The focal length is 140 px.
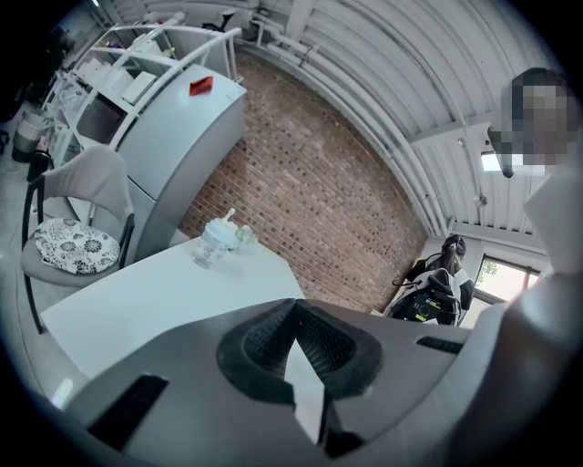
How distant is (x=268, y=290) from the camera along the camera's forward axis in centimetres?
53.6

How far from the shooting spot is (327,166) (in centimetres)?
145.6

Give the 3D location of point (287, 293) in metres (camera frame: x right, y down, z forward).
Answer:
(-0.037, 0.312, 0.630)

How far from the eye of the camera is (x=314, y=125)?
4.439 ft

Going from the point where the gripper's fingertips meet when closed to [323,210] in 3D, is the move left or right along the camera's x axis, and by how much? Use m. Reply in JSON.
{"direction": "right", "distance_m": 0.313}

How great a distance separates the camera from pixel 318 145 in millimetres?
1397

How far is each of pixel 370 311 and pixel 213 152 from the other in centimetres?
297.3

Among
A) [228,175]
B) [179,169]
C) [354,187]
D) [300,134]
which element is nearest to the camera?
[179,169]

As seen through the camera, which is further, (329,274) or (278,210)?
(329,274)

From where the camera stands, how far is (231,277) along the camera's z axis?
1.453 feet

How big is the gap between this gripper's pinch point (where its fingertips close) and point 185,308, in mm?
272

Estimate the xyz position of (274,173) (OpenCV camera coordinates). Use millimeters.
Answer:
(-203, -550, 1323)

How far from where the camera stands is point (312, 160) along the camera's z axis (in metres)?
1.404

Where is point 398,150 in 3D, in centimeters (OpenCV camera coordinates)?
(131.4, -100.0, 137.6)

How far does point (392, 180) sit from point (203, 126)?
89.75 inches

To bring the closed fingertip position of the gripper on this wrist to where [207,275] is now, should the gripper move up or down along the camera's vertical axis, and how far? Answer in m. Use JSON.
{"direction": "down", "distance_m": 0.086}

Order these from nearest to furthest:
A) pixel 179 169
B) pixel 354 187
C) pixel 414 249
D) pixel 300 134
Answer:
pixel 179 169, pixel 300 134, pixel 354 187, pixel 414 249

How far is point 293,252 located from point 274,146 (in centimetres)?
112.8

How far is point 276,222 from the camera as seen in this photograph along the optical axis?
4.570 ft

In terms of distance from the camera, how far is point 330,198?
4.971 ft

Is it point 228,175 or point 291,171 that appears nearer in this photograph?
point 228,175

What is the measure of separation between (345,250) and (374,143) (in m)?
1.476

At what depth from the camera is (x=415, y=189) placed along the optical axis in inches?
64.44

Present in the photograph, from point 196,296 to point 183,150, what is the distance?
77.7cm

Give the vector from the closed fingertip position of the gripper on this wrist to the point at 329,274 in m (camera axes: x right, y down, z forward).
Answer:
(0.418, 0.511, 1.535)

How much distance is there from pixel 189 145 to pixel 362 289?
8.015 ft

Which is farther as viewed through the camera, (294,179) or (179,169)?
(294,179)
